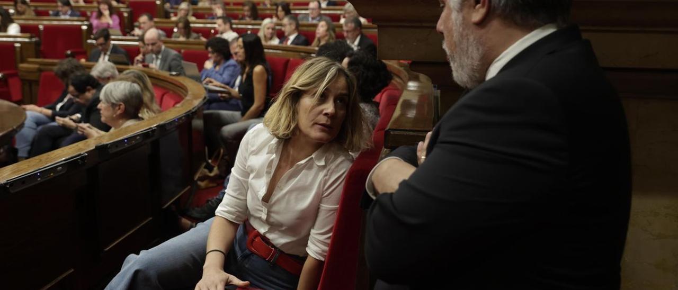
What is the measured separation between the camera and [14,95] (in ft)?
16.5

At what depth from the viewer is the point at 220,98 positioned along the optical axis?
3.78 meters

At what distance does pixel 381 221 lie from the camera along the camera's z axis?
25.3 inches

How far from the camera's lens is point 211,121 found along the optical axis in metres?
3.52

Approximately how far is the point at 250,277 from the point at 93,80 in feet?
7.62

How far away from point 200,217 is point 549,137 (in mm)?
1911

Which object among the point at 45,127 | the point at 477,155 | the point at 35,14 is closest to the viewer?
the point at 477,155

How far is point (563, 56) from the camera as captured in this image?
61cm

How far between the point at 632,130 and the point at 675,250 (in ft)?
0.66

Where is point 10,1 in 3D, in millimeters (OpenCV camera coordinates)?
(-4320, -1883, 8477)

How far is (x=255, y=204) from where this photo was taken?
1259 millimetres

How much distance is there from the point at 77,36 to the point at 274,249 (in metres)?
5.44

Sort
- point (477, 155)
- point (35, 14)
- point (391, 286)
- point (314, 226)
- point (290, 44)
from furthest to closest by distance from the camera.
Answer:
point (35, 14), point (290, 44), point (314, 226), point (391, 286), point (477, 155)

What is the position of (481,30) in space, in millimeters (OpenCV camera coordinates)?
(148, -119, 669)

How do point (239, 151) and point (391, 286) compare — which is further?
point (239, 151)

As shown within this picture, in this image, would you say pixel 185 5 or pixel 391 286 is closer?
pixel 391 286

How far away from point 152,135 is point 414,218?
5.25 ft

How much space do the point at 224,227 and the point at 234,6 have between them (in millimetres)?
6854

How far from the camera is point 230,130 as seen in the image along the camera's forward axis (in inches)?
124

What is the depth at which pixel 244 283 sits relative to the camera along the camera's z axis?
1.19 m

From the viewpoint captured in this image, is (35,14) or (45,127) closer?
(45,127)

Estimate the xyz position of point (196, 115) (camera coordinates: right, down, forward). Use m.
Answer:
(-0.59, -0.12, 2.68)

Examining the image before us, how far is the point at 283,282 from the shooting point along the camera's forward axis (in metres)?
1.22
